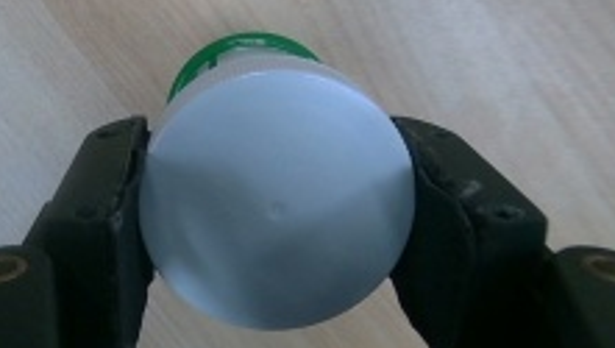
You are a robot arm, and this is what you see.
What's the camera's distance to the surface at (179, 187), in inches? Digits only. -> 3.4
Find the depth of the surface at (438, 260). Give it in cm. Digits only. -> 8.7
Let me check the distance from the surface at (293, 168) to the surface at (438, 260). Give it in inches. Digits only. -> 0.9
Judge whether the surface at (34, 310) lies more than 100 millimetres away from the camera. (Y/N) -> N
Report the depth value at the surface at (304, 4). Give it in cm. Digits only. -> 15.3
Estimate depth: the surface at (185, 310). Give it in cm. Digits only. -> 17.7
